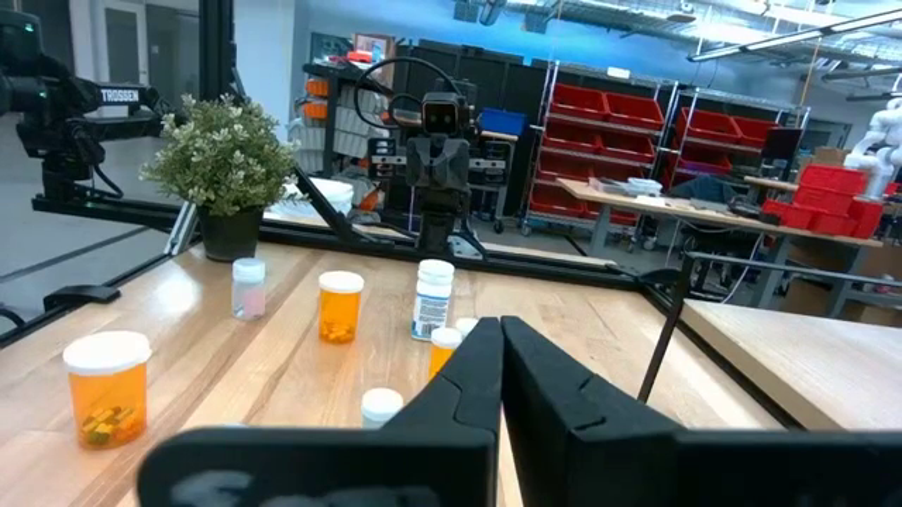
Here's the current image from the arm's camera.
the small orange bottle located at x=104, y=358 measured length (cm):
7.5
